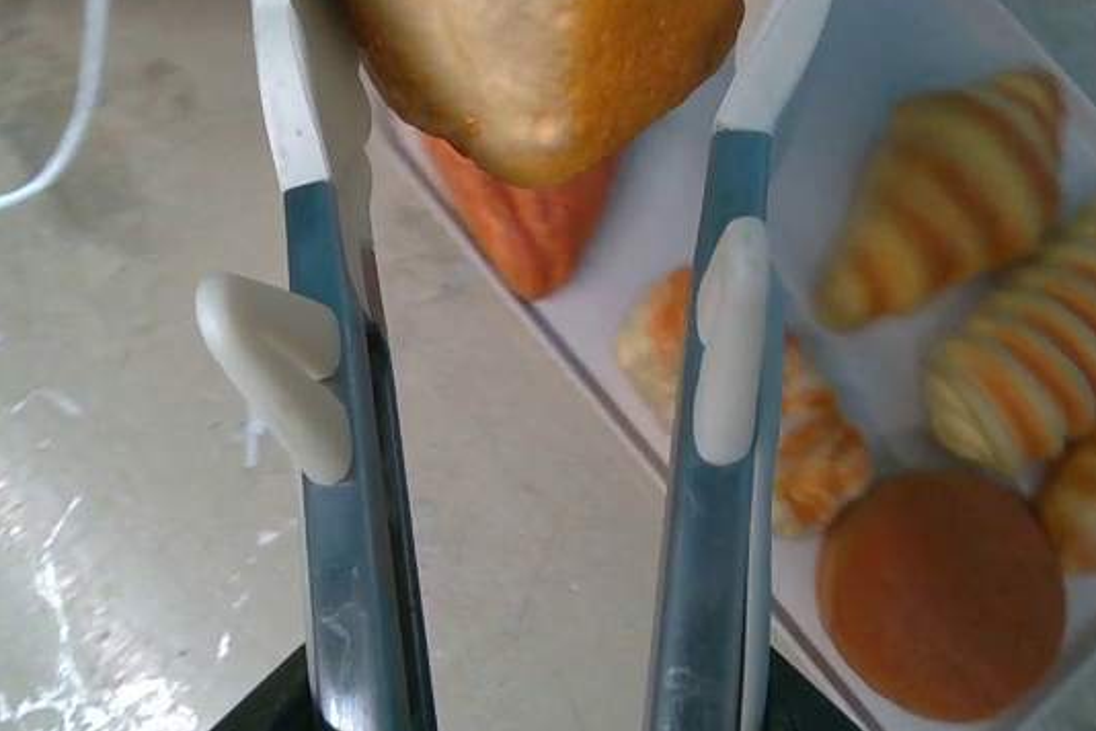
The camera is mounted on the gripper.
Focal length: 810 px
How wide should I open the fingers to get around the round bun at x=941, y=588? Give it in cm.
8.9 centimetres or so.

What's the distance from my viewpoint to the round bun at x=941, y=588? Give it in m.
Roughly 0.291 metres from the viewpoint.

